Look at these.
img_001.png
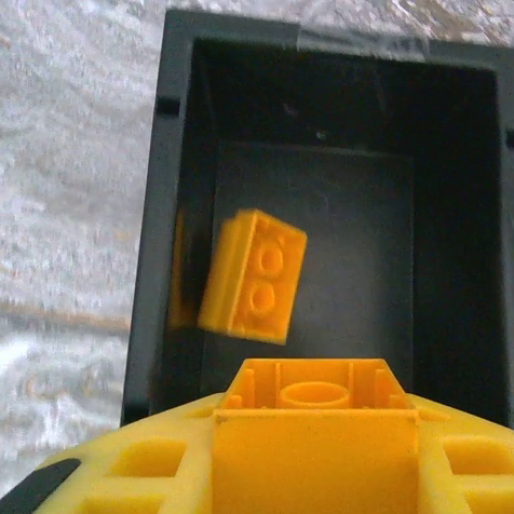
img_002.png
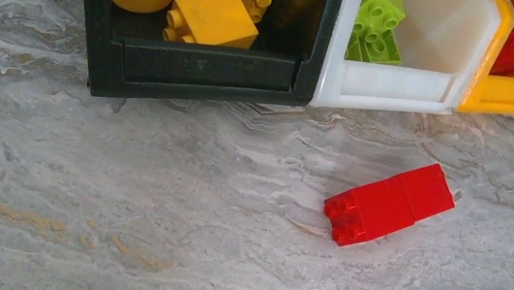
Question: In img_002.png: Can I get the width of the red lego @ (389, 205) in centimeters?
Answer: 3.1 centimetres

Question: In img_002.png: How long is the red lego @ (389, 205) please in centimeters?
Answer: 8.3 centimetres

